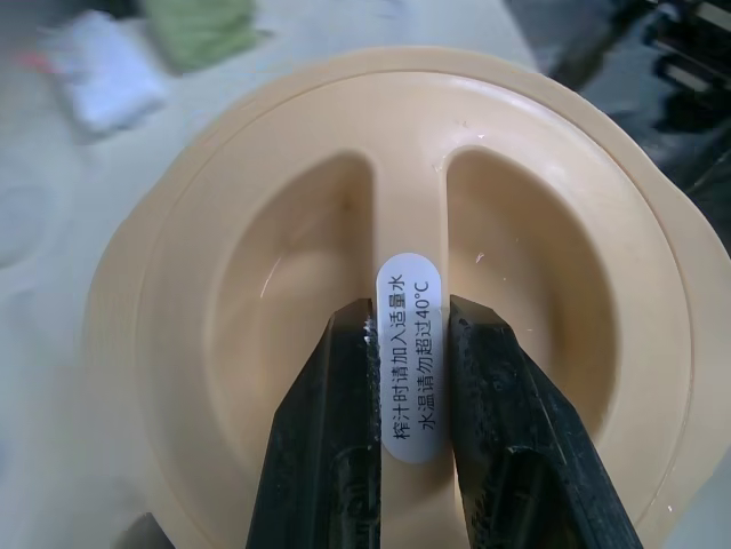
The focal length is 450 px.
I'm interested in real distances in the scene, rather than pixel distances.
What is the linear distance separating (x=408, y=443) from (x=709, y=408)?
0.069 m

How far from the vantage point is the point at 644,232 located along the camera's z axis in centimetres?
10.3

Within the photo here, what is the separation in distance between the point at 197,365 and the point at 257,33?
54.4cm

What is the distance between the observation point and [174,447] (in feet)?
0.304

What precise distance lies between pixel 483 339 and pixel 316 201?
0.057 meters

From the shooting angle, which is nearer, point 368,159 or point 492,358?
point 492,358

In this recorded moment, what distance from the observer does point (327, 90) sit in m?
0.112

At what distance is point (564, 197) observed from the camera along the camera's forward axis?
0.357 feet

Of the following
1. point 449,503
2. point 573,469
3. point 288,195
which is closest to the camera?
point 573,469

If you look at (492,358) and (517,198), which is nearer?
(492,358)

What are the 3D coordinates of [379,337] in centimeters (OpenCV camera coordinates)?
(0.3, 1.2, 8.7)

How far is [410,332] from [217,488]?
0.172 ft

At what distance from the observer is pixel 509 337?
0.077 meters

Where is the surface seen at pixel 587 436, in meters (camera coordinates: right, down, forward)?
(0.032, 0.023, 0.063)

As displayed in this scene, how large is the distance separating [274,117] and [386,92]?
0.093 ft

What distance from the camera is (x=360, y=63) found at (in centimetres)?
11.6

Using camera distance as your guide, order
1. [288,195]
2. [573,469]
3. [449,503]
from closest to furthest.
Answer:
[573,469], [449,503], [288,195]

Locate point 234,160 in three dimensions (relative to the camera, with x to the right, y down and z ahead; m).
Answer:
(-0.031, -0.028, 0.109)

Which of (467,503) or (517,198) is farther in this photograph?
(517,198)

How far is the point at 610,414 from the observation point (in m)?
0.096

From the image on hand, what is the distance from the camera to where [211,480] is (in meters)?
0.094

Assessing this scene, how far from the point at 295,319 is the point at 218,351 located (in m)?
0.023

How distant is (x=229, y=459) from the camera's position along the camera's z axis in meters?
0.095
